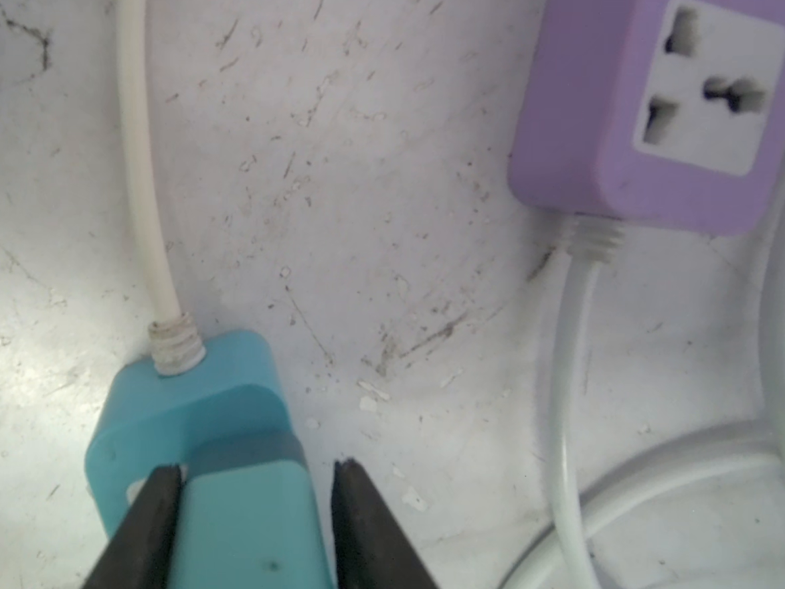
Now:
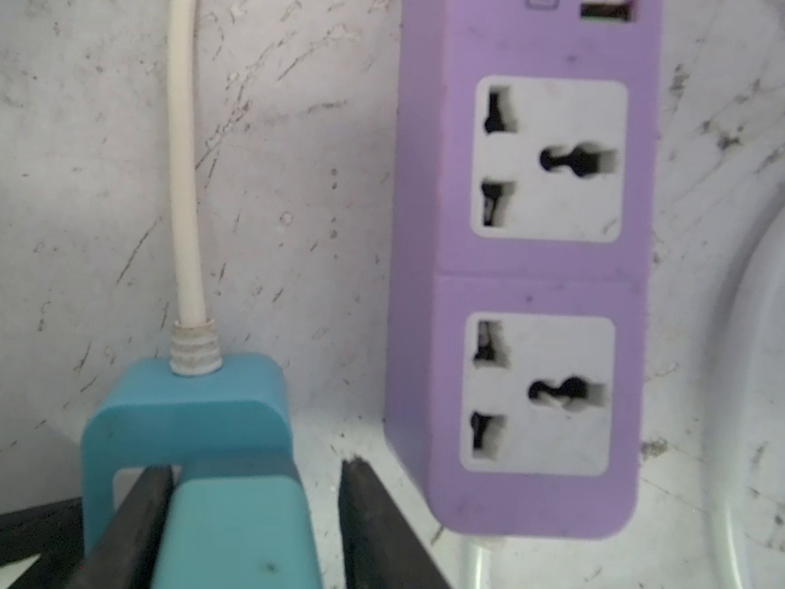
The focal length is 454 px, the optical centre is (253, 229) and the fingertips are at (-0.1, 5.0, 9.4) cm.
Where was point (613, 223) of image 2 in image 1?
out of view
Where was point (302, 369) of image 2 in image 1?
[443, 91]
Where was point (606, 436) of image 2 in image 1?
[757, 140]
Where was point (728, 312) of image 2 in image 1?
out of view
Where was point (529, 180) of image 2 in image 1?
out of view
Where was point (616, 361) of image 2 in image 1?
[782, 71]
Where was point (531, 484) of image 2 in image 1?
[685, 172]
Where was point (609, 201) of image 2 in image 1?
out of view
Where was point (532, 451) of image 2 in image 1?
[693, 143]
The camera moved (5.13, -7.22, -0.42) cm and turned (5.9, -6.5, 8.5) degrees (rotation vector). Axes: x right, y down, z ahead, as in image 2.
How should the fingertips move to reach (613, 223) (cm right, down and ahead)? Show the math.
Same point in image 1: out of view, so can't triangulate
Estimated depth: about 10.1 cm
Right of the camera = (x - centre x) * depth / focal length = (613 - 253) * 10.1 / 454 = 8.0 cm
Down from the camera = (y - centre y) * depth / focal length = (223 - 229) * 10.1 / 454 = -0.1 cm
Offset = (right, down, depth) - fingertips = (8.0, -0.1, 10.1) - (-0.1, 5.0, 9.4) = (8.1, -5.1, 0.7) cm
Would the fingertips close on that exact spot? no
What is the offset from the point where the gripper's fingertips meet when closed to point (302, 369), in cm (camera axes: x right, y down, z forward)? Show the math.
Same point in image 1: (443, 91)
Lens distortion: small
Without the rotation = (443, 91) rotated by (-5.9, 6.5, -8.5) degrees = (480, 104)
Parallax in y = 104 - 369 = -265 px
Pixels from centre = 104 - 229 = -125 px
Depth = (focal length * move down - pixels from centre * move ahead) / parallax = (454 * (-7.22) - (-125) * (-0.42)) / (-265) = (-3277.88 - 52.5) / (-265) = -3330.38 / (-265) = 12.6 cm
Right of the camera: about 1.4 cm
Down from the camera: about 3.7 cm
Offset = (right, down, depth) - fingertips = (1.4, 3.7, 12.6) - (-0.1, 5.0, 9.4) = (1.5, -1.3, 3.2) cm
Would the fingertips close on that exact spot? no
